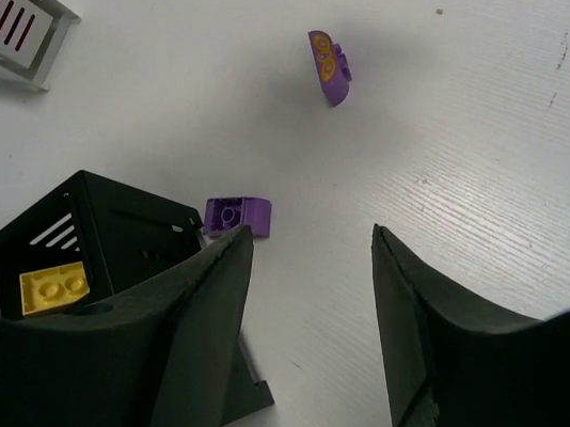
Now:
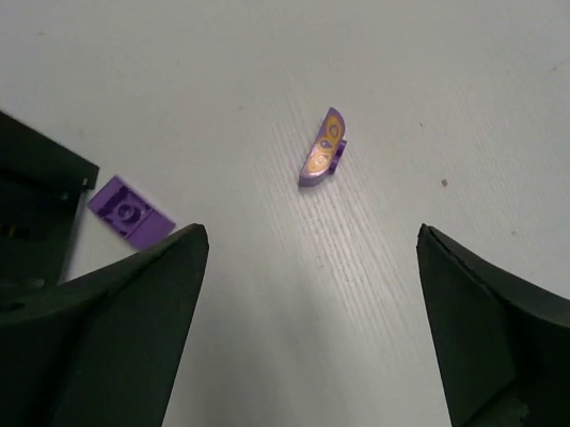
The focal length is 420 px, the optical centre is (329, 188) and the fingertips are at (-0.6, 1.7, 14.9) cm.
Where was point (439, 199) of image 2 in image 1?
[440, 27]
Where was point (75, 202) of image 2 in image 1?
[193, 234]
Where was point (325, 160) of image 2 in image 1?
[332, 65]
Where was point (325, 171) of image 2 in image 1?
[337, 71]
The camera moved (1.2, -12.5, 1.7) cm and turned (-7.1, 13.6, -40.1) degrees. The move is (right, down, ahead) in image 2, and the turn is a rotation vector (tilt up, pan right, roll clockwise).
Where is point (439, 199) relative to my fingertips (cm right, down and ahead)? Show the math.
Same point in image 1: (440, 27)
Lens distortion: small
With the camera's turn undone = (440, 27) rotated by (7.1, -13.6, 40.1) degrees = (440, 57)
Disparity in y = 57 - 199 = -142 px
Pixels from centre = 57 - 188 = -131 px
Depth = (focal length · move down - pixels from centre · move ahead) / disparity = (420 · (-12.5) - (-131) · 1.7) / (-142) = (-5250 - (-222.7)) / (-142) = -5027.3 / (-142) = 35.4 cm
Right of the camera = (x - centre x) · depth / focal length = (439 - 329) · 35.4 / 420 = 9.3 cm
Down from the camera = (y - centre y) · depth / focal length = (199 - 188) · 35.4 / 420 = 0.9 cm
Offset = (right, down, depth) - fingertips = (9.3, 0.9, 35.4) - (-0.6, 1.7, 14.9) = (9.9, -0.8, 20.5) cm
Would the fingertips close on that exact spot? no
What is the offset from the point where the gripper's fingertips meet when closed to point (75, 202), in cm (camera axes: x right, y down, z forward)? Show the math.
Same point in image 1: (193, 234)
Lens distortion: small
With the camera's turn undone = (193, 234) rotated by (7.1, -13.6, 40.1) degrees = (99, 41)
Disparity in y = 41 - 202 = -161 px
Pixels from centre = 41 - 188 = -147 px
Depth = (focal length · move down - pixels from centre · move ahead) / disparity = (420 · (-12.5) - (-147) · 1.7) / (-161) = (-5250 - (-249.9)) / (-161) = -5000.1 / (-161) = 31.1 cm
Right of the camera ≈ -19.1 cm
Down from the camera ≈ 1.0 cm
Offset = (right, down, depth) - fingertips = (-19.1, 1.0, 31.1) - (-0.6, 1.7, 14.9) = (-18.5, -0.7, 16.2) cm
Would the fingertips close on that exact spot? no
